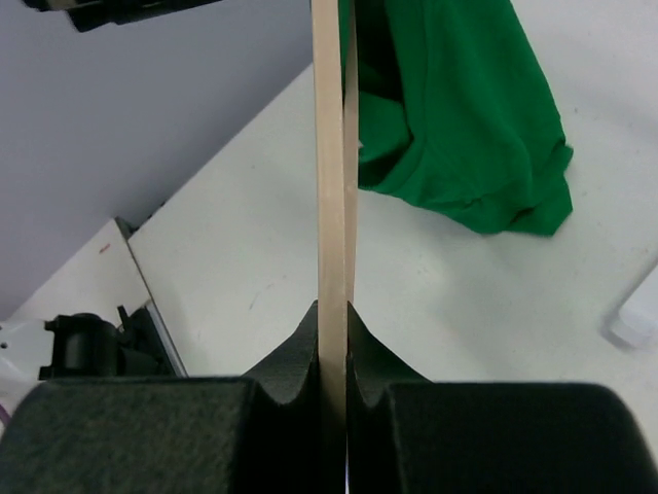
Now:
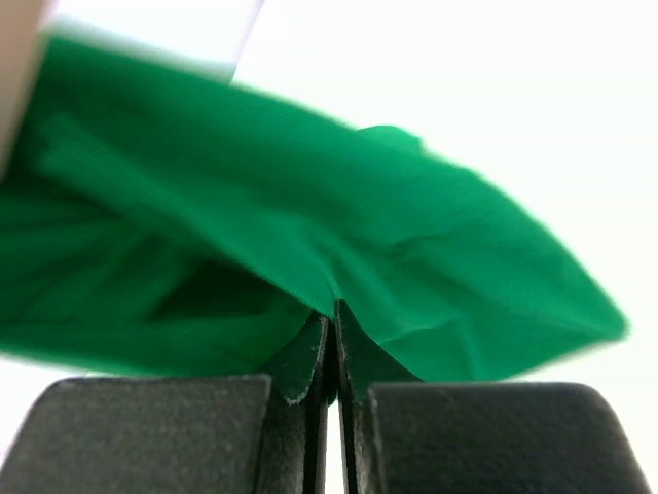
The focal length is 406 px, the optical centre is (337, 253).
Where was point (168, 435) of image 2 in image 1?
on the gripper
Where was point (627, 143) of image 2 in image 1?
out of view
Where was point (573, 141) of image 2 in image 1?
out of view
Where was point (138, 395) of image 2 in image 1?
on the gripper
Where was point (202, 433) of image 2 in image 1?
on the gripper
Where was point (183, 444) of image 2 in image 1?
on the gripper
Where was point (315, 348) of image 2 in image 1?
on the gripper
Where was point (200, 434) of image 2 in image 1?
on the gripper
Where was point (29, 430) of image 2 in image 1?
on the gripper
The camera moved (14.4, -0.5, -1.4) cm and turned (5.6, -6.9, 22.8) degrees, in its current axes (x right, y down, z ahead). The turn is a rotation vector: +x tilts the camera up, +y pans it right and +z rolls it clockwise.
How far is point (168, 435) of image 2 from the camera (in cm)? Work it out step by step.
In image 1: it moves with the camera, so can't triangulate
Depth ≈ 3.2 cm
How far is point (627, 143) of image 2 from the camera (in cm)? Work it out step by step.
In image 1: out of view, so can't triangulate
Depth ≈ 29.0 cm
